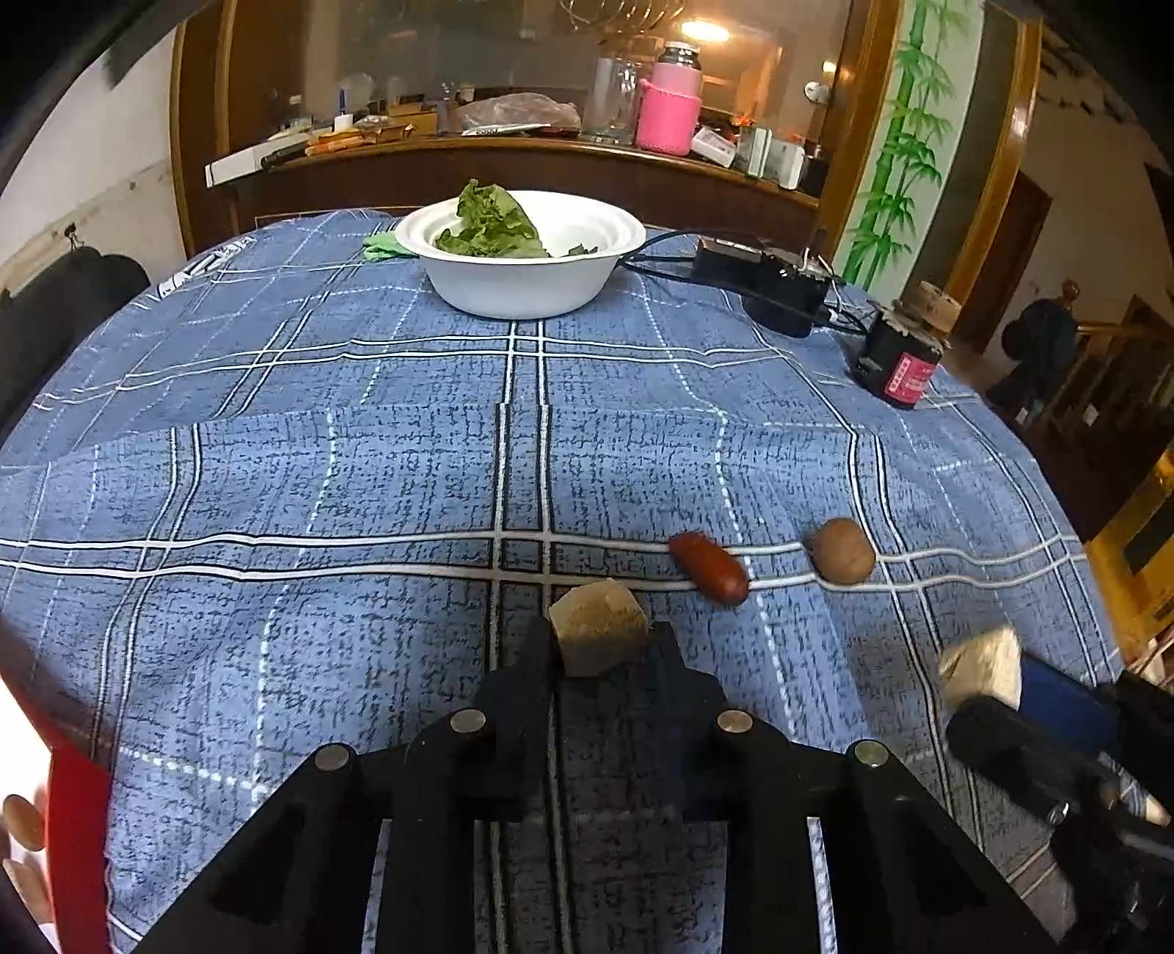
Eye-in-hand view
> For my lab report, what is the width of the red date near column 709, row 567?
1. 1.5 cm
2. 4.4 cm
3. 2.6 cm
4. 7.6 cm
1.
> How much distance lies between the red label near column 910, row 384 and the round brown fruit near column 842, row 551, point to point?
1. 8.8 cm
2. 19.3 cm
2.
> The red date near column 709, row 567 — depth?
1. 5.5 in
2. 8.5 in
1.
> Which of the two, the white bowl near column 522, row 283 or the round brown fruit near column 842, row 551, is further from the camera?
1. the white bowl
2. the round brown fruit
1.
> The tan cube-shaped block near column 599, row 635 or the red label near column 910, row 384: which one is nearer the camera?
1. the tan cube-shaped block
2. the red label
1.
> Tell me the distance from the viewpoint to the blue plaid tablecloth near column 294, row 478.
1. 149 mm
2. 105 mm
1.
